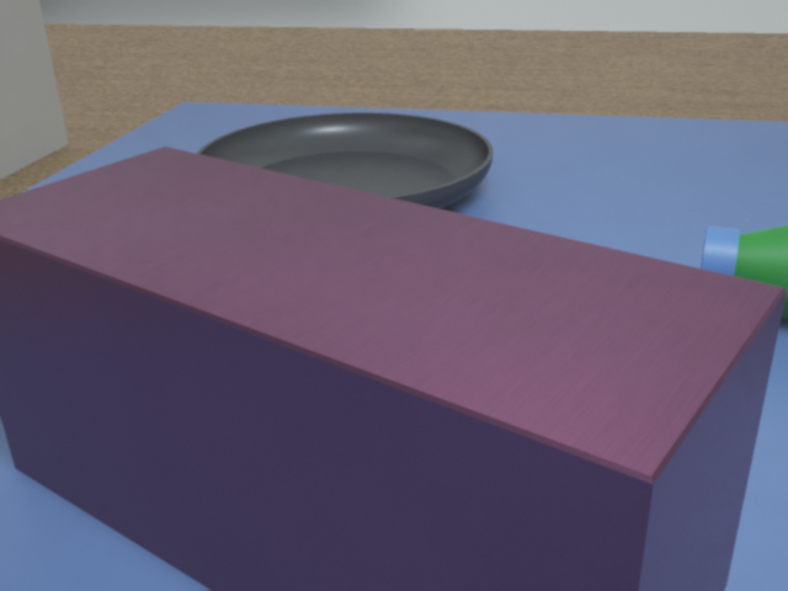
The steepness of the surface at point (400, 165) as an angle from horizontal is 0°.
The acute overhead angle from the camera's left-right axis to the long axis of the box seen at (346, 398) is 36°.
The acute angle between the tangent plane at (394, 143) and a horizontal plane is 33°.
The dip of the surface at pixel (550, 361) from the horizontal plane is 0°.
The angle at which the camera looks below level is 27°.
